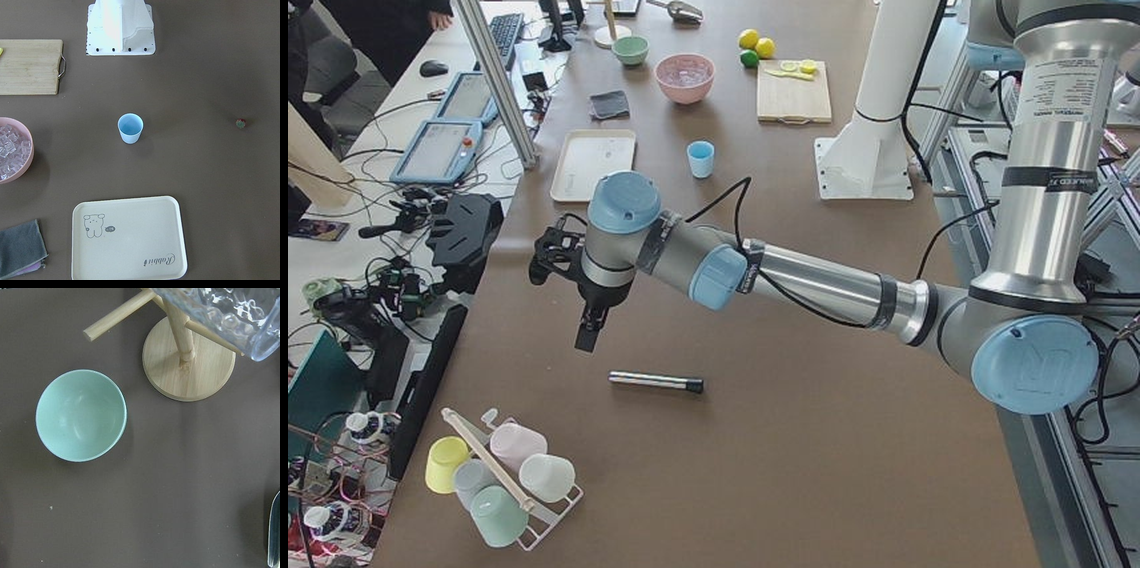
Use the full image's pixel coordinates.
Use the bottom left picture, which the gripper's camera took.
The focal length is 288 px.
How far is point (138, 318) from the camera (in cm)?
48.8
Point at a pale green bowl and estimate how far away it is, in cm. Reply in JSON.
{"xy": [81, 415], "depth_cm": 46.1}
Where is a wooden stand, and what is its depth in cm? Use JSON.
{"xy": [189, 359], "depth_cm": 45.2}
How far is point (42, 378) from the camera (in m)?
0.49
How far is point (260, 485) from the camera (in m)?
0.44
